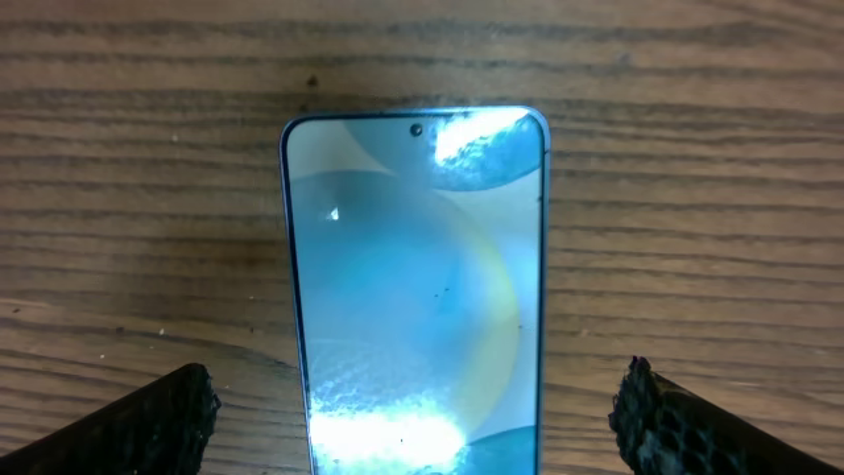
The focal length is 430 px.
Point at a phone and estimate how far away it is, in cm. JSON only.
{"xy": [414, 185], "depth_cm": 12.0}
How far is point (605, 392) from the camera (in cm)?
15.0
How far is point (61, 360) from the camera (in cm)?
12.9
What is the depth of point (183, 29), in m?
0.12
